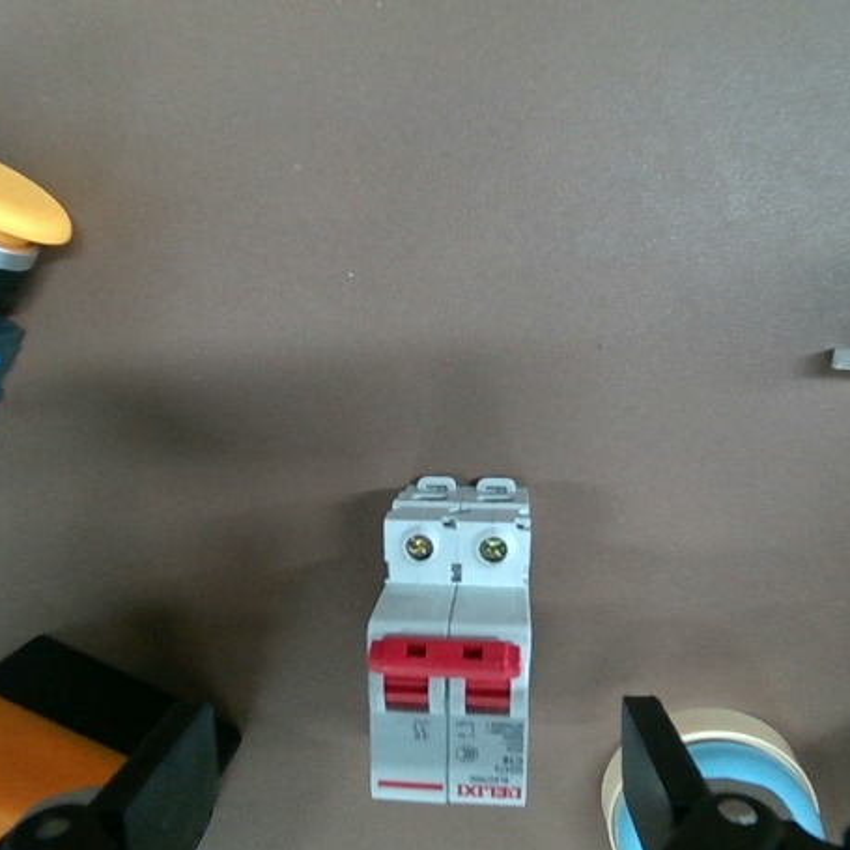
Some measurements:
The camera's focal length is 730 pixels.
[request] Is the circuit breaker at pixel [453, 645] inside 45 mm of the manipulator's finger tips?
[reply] Yes
